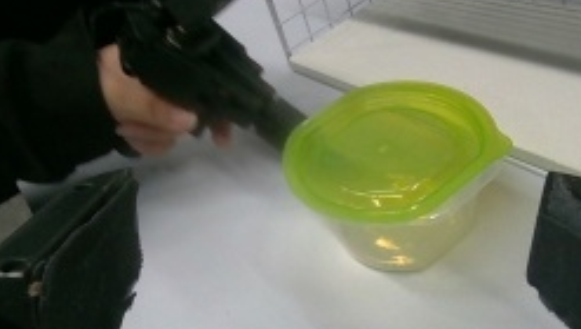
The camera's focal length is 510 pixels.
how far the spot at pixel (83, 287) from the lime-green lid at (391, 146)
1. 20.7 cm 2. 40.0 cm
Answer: 1
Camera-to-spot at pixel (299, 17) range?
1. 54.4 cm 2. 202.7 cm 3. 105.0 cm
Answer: 1
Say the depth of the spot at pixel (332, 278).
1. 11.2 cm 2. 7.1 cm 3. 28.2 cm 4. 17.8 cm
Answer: 3
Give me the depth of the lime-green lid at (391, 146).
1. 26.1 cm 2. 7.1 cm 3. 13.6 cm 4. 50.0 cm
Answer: 1
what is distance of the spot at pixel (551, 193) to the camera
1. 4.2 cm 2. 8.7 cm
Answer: 2
